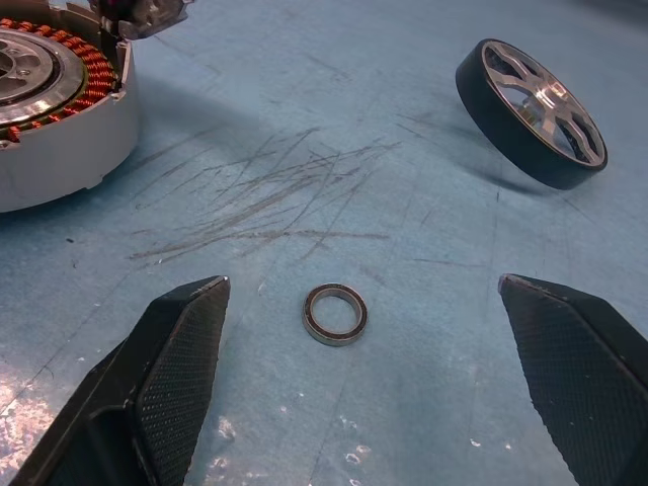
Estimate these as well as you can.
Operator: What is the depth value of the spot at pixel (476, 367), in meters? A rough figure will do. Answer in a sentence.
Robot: From where the picture was taken, the spot at pixel (476, 367) is about 0.13 m away.
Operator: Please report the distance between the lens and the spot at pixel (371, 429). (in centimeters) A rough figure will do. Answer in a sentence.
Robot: Seen from the camera, the spot at pixel (371, 429) lies at a depth of 11 cm.
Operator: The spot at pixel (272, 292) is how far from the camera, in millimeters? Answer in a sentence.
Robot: The spot at pixel (272, 292) appears at a camera distance of 130 mm.
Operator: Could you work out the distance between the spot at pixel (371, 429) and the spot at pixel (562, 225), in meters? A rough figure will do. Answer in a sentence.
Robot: The spot at pixel (371, 429) and the spot at pixel (562, 225) are 0.14 m apart.
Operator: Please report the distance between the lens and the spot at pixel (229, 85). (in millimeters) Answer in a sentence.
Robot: The spot at pixel (229, 85) lies at roughly 197 mm from the camera.
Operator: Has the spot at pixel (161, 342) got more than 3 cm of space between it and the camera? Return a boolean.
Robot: True
